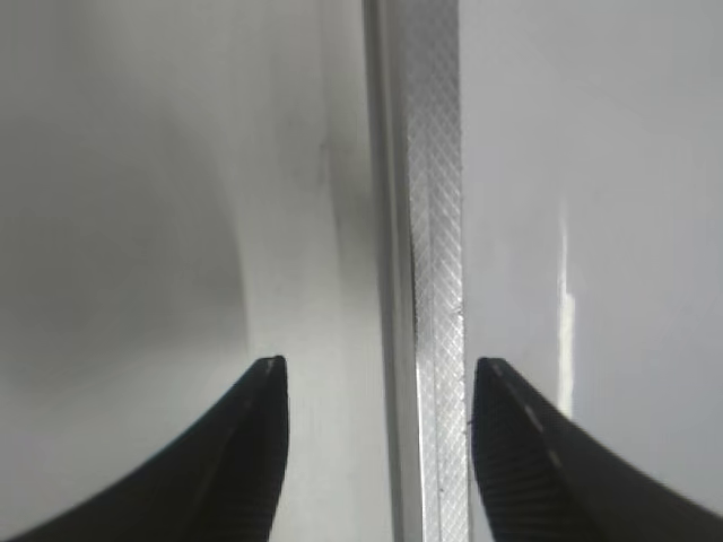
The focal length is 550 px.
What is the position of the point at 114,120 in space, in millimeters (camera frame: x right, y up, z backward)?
(-53, 29, -121)

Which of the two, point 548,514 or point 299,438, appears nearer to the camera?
point 548,514

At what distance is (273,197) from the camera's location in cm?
13.4

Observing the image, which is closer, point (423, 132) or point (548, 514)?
point (548, 514)

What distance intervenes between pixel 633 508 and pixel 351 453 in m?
0.096

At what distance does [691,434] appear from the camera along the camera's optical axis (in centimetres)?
19.1

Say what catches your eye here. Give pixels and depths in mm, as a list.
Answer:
- frame rail (434, 283): 149 mm

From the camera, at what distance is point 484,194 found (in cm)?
15.0

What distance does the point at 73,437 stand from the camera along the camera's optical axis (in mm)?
131

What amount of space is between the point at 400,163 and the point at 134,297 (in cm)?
7.1

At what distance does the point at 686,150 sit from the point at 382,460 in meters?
0.127

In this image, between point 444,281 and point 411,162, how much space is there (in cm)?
3.3

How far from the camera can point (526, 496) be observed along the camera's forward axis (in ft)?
0.288

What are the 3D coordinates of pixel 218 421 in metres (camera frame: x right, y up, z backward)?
(-0.024, -0.028, -0.092)

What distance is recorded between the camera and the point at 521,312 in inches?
6.31

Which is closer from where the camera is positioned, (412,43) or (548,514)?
(548,514)

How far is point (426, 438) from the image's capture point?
0.520 ft

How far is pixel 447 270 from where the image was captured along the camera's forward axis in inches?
5.86
